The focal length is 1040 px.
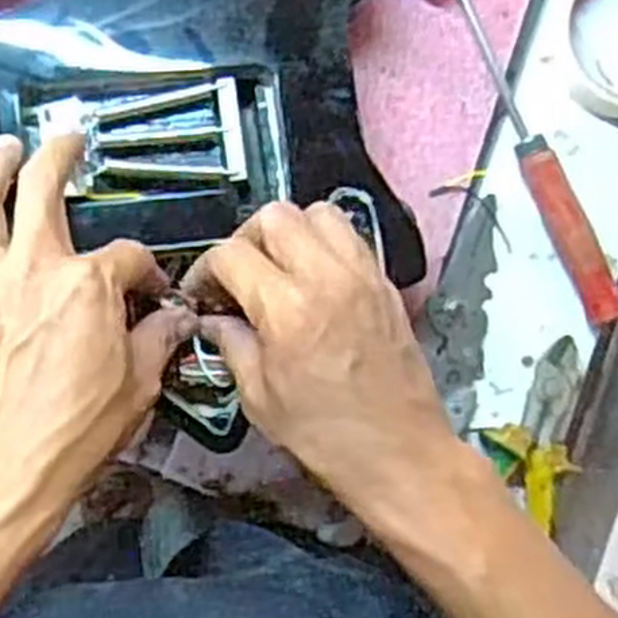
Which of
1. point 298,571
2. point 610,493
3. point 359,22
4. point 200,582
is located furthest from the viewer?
point 610,493

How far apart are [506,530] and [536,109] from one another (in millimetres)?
255

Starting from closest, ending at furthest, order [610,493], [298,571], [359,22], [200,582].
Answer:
[200,582]
[298,571]
[359,22]
[610,493]

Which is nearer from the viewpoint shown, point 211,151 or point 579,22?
point 211,151

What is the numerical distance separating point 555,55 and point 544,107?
28mm

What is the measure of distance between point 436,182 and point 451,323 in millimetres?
75

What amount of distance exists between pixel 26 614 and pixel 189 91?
0.25 meters

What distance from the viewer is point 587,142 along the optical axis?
581mm

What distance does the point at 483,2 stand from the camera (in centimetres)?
56.5

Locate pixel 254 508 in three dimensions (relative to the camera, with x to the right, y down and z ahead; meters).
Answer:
(-0.029, 0.102, 0.543)

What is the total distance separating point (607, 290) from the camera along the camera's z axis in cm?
56.1

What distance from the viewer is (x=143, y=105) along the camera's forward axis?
0.49 meters

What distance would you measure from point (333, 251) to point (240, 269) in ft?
0.14

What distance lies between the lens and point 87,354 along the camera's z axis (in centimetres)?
40.0

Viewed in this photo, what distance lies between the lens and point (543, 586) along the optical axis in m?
0.42

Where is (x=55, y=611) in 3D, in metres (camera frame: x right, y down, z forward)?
(-0.093, 0.111, 0.383)

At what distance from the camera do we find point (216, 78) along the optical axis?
19.51 inches

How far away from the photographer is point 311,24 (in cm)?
49.5

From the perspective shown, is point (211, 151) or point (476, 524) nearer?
point (476, 524)

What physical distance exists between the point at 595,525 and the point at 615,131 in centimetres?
29.9

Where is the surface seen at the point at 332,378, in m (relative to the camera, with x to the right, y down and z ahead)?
(0.009, 0.027, 0.417)

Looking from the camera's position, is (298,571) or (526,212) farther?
(526,212)

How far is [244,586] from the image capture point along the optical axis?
0.42m
